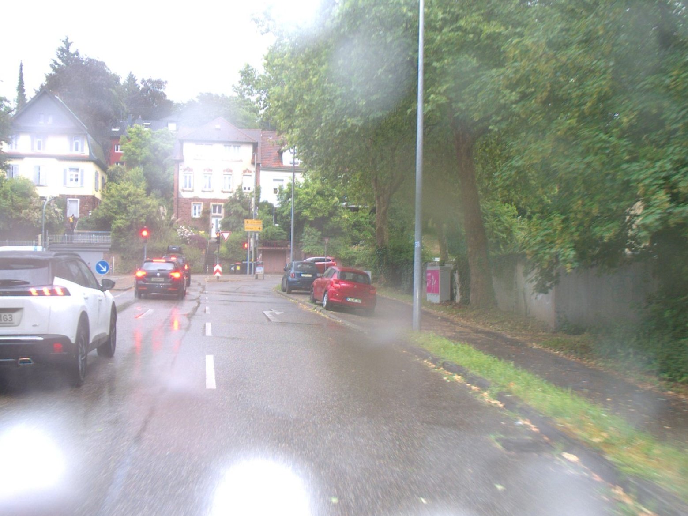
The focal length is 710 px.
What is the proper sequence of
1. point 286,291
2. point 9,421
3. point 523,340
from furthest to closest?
point 286,291 → point 523,340 → point 9,421

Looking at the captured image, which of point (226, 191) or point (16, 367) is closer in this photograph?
point (16, 367)

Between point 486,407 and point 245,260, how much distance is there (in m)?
62.8

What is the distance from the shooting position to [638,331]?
55.4 feet

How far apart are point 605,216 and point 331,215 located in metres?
58.0

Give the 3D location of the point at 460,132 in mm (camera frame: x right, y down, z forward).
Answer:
(4181, -4299, 25650)

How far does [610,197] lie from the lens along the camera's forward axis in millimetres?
13033

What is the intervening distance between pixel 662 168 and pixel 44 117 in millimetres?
72910

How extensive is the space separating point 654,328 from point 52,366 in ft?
41.1

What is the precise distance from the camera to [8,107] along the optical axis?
142 ft

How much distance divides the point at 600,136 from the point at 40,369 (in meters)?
11.2

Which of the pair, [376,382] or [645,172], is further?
[645,172]

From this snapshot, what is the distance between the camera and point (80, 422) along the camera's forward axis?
743cm

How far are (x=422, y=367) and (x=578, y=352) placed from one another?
7.47 metres

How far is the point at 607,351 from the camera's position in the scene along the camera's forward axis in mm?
16751

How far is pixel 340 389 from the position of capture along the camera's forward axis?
28.4ft

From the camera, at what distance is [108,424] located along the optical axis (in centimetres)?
736

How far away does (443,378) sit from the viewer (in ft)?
33.3

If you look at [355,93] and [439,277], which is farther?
[439,277]

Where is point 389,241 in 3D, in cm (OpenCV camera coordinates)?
(257, -87, 4041)

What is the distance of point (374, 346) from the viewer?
14.1m

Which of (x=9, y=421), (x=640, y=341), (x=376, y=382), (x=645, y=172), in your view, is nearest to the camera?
(x=9, y=421)

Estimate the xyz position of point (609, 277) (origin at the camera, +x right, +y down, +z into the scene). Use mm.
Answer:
(8446, 601, 22913)
